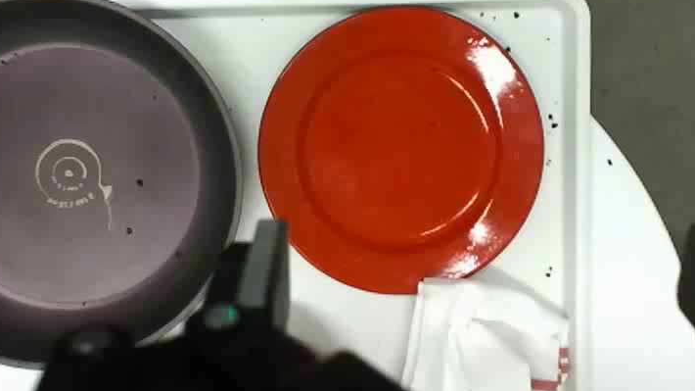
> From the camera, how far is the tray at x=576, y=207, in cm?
The tray at x=576, y=207 sits about 67 centimeters away.
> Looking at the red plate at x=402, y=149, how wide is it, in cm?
I'd estimate 25 centimeters.
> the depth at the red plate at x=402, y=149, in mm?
It's 649 millimeters away.
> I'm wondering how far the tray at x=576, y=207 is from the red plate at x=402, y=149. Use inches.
About 7 inches apart.
